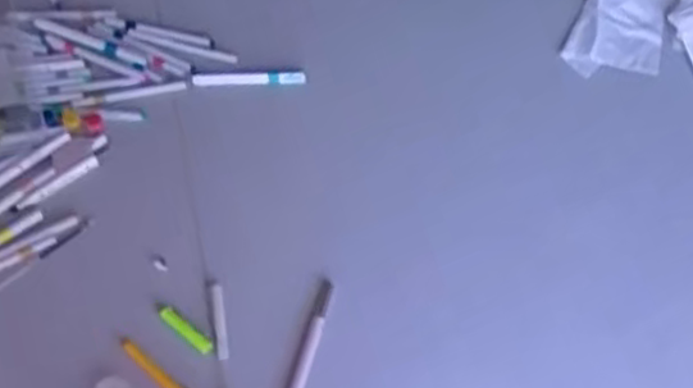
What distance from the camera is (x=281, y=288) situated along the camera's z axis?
89.4cm

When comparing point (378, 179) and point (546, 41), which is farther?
point (546, 41)

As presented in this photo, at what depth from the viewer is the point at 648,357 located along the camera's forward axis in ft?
3.08

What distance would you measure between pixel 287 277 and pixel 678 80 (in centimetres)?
52.2

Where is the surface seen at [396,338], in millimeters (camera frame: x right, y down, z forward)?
(50, 144, 872)

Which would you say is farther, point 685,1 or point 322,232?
point 685,1

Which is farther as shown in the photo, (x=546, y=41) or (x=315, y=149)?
(x=546, y=41)

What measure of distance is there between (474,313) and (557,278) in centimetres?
12.4

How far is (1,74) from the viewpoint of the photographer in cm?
96.7

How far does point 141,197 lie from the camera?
93.2 centimetres

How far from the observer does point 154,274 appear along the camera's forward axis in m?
0.90

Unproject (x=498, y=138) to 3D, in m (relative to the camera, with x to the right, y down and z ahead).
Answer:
(0.184, -0.066, 1.069)

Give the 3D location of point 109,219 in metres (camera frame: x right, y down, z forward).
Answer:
(-0.251, 0.027, 0.922)

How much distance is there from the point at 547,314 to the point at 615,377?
9.5cm

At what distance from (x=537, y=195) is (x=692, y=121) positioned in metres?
0.20

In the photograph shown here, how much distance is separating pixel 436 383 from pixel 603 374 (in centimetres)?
18.9

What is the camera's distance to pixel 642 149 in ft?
3.47

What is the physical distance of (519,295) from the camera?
3.051 feet

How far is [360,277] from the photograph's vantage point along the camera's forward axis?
2.966ft

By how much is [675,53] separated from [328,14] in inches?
16.31

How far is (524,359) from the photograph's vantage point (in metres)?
0.90
